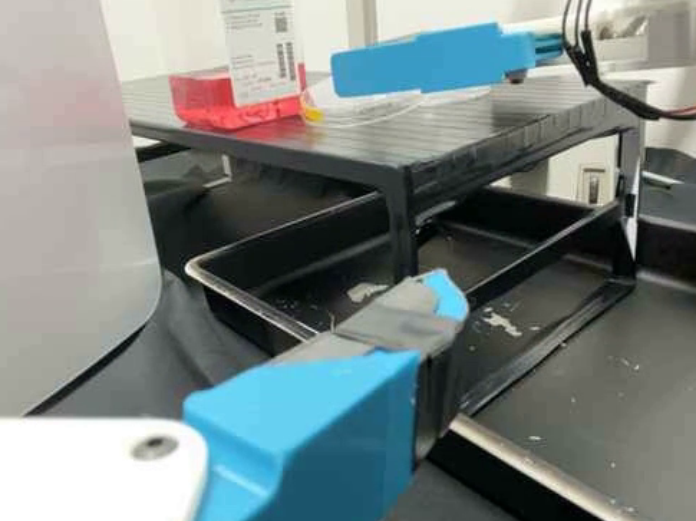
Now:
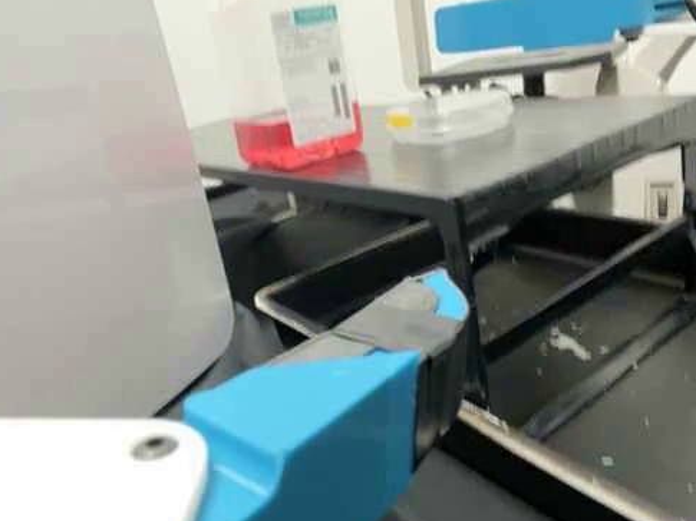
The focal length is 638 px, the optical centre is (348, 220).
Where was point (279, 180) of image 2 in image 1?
[218, 139]
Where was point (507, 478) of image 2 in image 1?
[438, 454]
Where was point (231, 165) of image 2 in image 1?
[166, 123]
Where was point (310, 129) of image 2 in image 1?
[253, 89]
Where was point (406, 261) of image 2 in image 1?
[344, 234]
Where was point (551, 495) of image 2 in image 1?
[482, 472]
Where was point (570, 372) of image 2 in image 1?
[501, 349]
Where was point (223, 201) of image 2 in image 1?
[153, 163]
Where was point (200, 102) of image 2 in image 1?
[132, 57]
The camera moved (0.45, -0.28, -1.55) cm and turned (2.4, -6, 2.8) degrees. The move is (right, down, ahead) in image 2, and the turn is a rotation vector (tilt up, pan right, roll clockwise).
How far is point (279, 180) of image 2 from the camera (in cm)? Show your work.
In image 1: (218, 139)
Lens distortion: small
Corrected for the turn = (218, 139) rotated by (-2.4, 6, -2.8) degrees = (284, 172)
Parallax in y = 172 - 180 = -8 px, too small to triangulate
Depth by eye ~ 44.2 cm
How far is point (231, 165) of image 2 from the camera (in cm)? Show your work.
In image 1: (166, 123)
Lens distortion: small
Corrected for the turn = (166, 123) rotated by (-2.4, 6, -2.8) degrees = (233, 159)
Parallax in y = 159 - 165 = -6 px, too small to triangulate
Depth by eye ~ 50.0 cm
